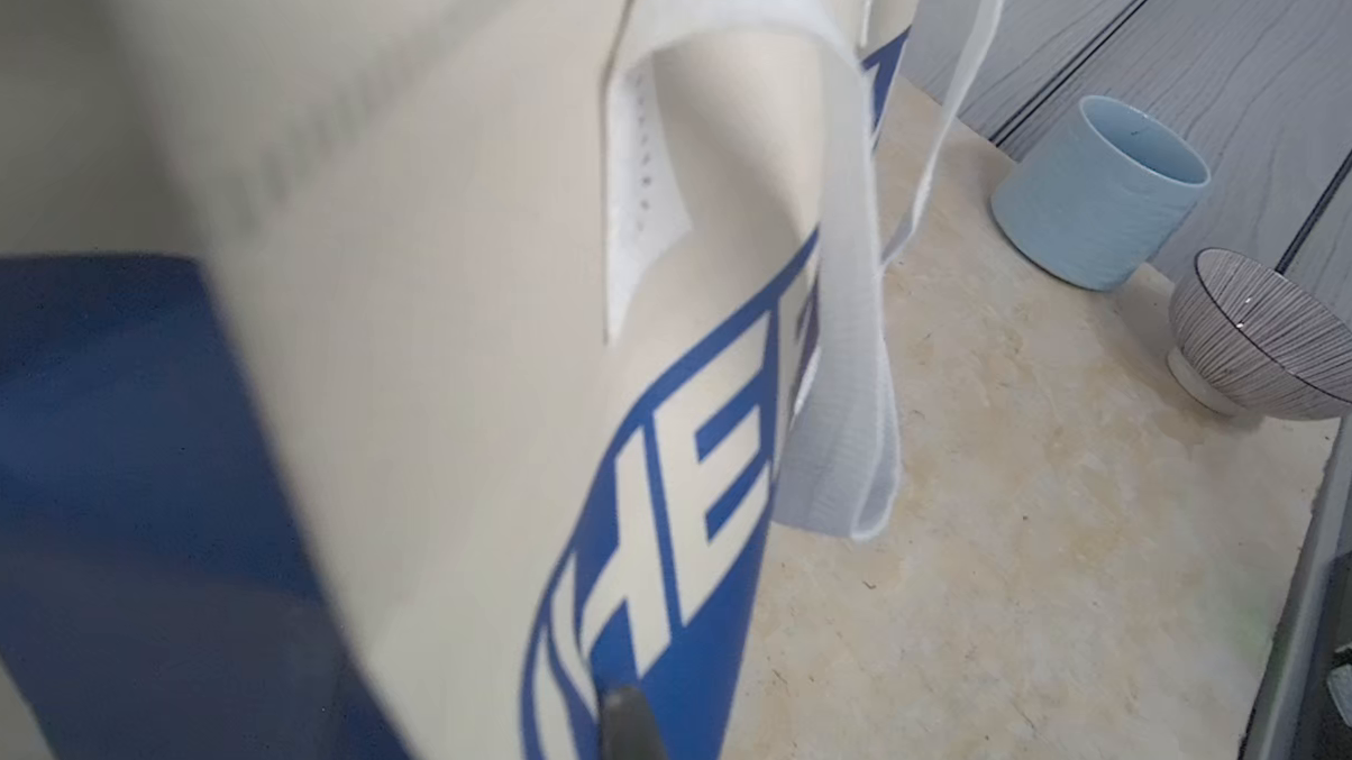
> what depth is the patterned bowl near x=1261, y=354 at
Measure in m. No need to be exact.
around 0.42 m
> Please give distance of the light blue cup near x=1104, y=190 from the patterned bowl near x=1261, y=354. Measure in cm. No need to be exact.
around 12 cm
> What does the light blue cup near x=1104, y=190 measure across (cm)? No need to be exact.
around 12 cm
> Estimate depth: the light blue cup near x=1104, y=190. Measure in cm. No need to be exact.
around 47 cm
